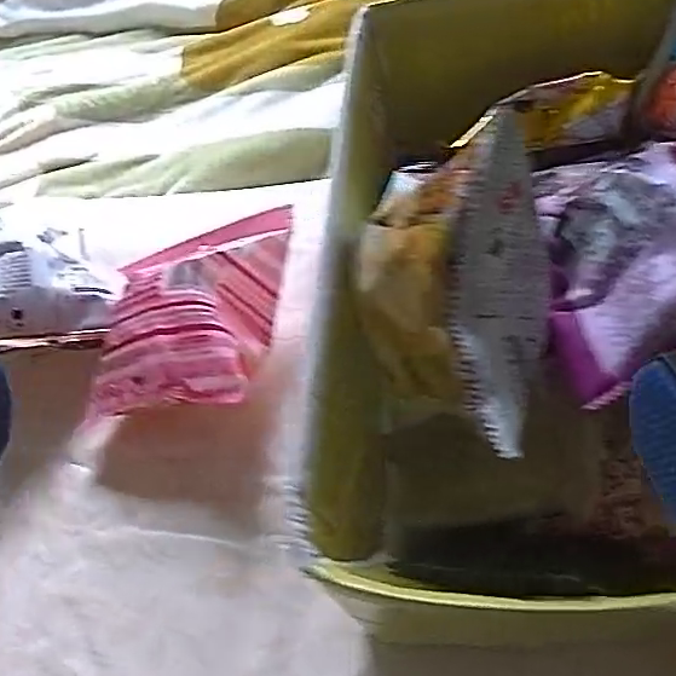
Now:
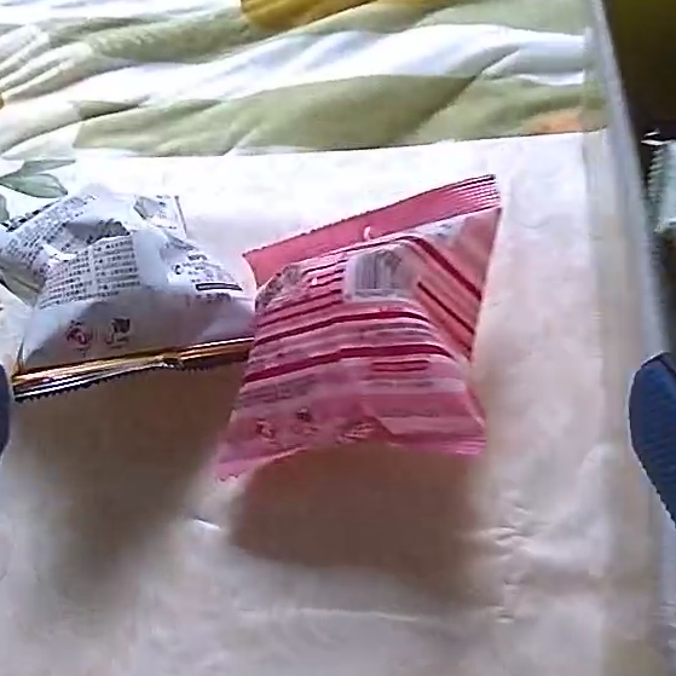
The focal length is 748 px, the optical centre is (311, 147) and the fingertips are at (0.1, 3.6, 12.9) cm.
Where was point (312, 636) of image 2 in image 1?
[146, 551]
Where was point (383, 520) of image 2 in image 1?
[204, 465]
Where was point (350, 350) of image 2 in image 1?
[162, 329]
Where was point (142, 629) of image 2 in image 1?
[28, 544]
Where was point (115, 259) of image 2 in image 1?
[14, 267]
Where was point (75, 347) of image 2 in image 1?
out of view
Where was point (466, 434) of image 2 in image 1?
[234, 389]
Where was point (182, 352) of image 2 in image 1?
[63, 336]
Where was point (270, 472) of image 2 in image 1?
[125, 425]
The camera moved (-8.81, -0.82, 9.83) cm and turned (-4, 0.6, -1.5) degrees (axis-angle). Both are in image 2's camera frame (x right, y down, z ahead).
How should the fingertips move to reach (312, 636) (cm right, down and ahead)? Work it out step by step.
Match in image 1: (146, 551)
Lens distortion: too large to triangulate
Estimated depth: about 22.8 cm
Right of the camera: about 0.0 cm
Down from the camera: about 17.7 cm
From the fingertips = (right, down, depth) - fingertips = (0.0, 17.7, 22.8) - (0.1, 3.6, 12.9) = (-0.1, 14.1, 9.9) cm
If I closed now, would that point be between the fingertips? no
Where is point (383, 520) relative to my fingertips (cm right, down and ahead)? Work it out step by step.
Match in image 1: (204, 465)
Lens distortion: too large to triangulate
Estimated depth: about 25.4 cm
Right of the camera: about 2.7 cm
Down from the camera: about 14.0 cm
From the fingertips = (right, down, depth) - fingertips = (2.7, 14.0, 25.4) - (0.1, 3.6, 12.9) = (2.6, 10.4, 12.5) cm
If I closed now, would that point be between the fingertips? no
